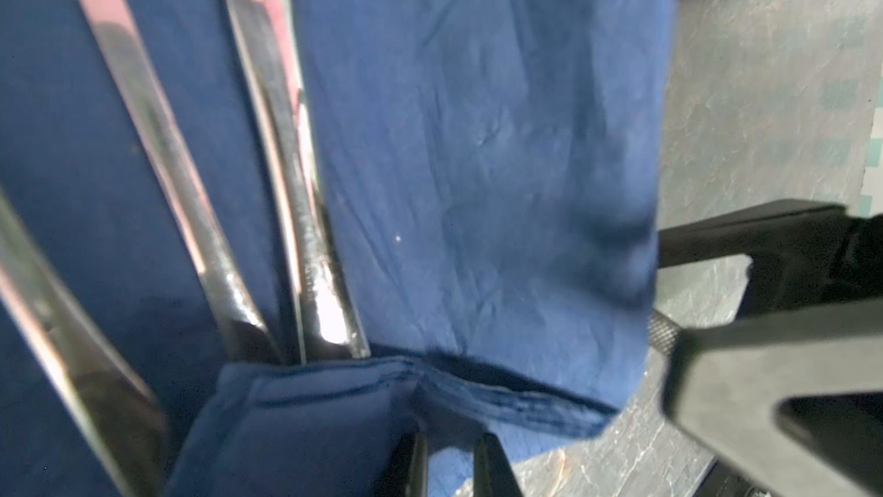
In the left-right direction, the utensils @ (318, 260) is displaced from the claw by 24mm to the left.
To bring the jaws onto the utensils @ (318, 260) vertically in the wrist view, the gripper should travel 50mm up.
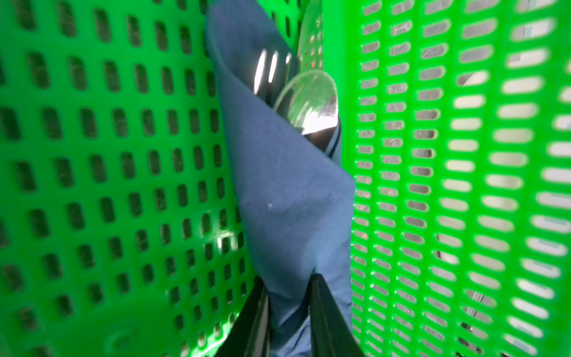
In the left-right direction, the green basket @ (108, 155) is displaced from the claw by 52mm to the left.
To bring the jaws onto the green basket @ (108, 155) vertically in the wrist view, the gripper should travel 66mm up.
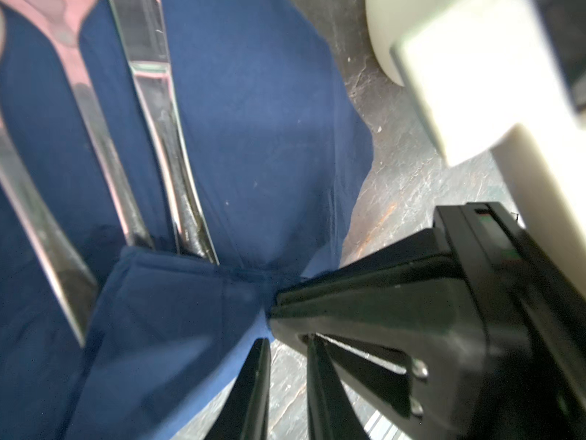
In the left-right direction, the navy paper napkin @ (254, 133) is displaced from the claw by 12mm to the left.
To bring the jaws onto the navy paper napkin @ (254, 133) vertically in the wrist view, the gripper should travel 70mm up.
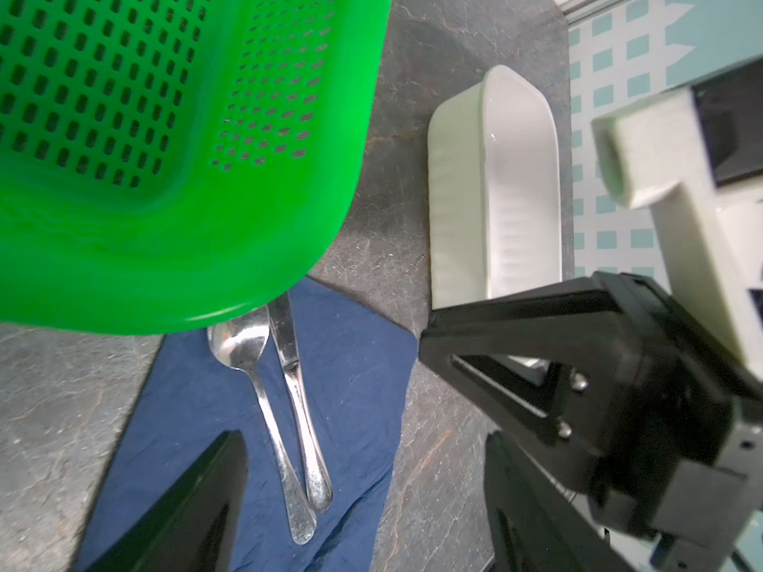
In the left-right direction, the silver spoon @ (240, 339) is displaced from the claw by 68mm to the left.
